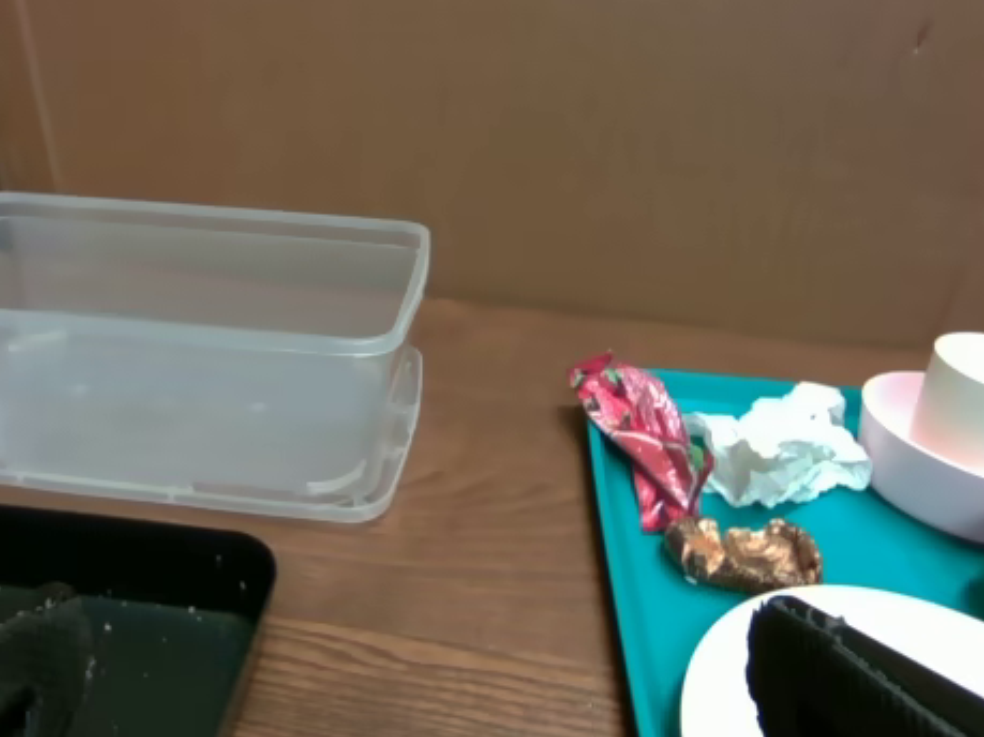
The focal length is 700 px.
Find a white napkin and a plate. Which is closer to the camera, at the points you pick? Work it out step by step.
White napkin: pixel (785, 448), depth ≈ 36.4 cm
Plate: pixel (946, 641), depth ≈ 28.1 cm
Depths: 28.1 < 36.4
Answer: plate
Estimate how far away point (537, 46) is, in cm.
51.4
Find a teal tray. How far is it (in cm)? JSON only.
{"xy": [884, 551], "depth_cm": 35.5}
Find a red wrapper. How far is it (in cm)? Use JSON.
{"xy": [622, 395], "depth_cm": 43.3}
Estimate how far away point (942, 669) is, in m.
0.278
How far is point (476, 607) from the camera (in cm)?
31.8
